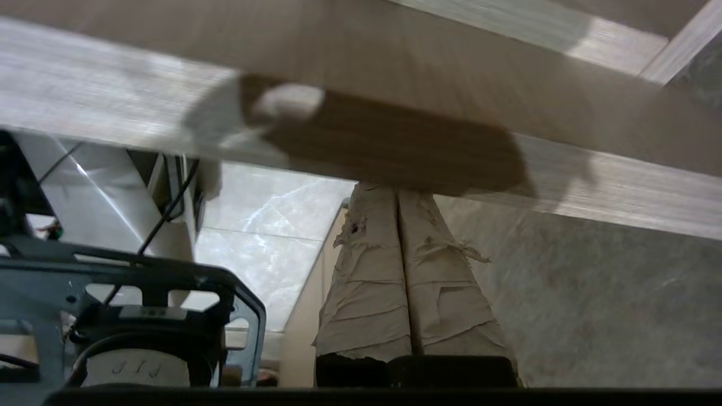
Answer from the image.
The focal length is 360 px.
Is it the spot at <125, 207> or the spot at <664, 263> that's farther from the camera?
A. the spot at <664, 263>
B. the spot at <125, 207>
B
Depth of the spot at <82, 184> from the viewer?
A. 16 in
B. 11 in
A
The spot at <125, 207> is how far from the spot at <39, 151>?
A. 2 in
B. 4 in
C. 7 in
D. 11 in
B
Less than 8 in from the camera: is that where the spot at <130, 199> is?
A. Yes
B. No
B
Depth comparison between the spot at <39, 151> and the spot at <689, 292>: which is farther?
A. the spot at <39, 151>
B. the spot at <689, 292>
A
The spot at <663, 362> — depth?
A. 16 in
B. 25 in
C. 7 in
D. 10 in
D
